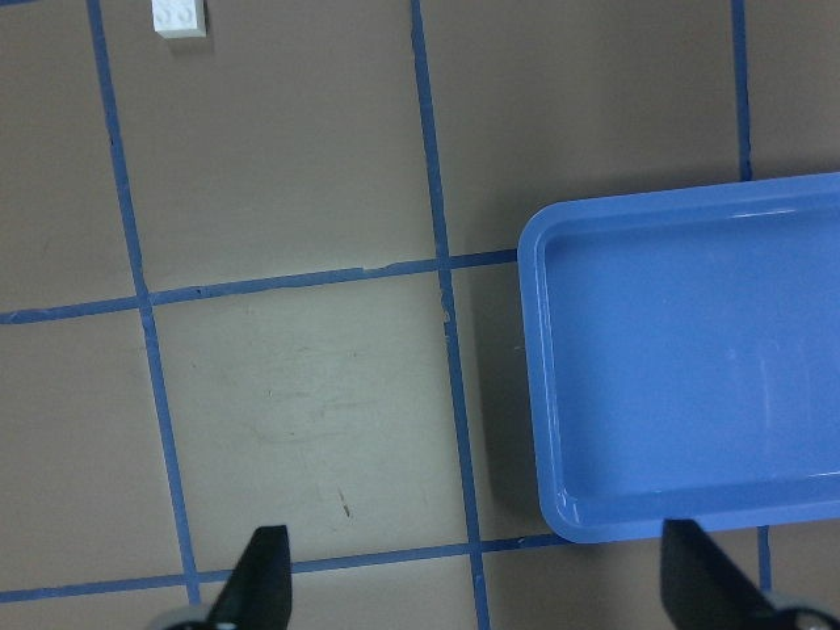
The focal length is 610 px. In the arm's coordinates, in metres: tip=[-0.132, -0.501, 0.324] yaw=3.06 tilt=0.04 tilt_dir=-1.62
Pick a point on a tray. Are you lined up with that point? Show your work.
Tray: at (696, 368)
Where the gripper would land: (442, 357)
Error right in the image ≈ 0.203 m
Error up in the image ≈ -0.013 m
Image right, in the arm's axes = (cos(yaw), sin(yaw)) = (cos(3.06), sin(3.06)) = (-0.997, 0.082)
Image up, in the arm's axes = (-sin(yaw), cos(yaw)) = (-0.082, -0.997)
Move = error right * image right + error up * image up = 0.203 * (-0.997, 0.082) + (-0.013) * (-0.082, -0.997) = (-0.201, 0.030) m
New position = tip + move = (-0.132, -0.501) + (-0.201, 0.030) = (-0.333, -0.471) m
Distance to move = sqrt((-0.201)^2 + 0.030^2) = 0.203 m
Lined up (within 0.02 m)? 0.203 >= 0.02, so no
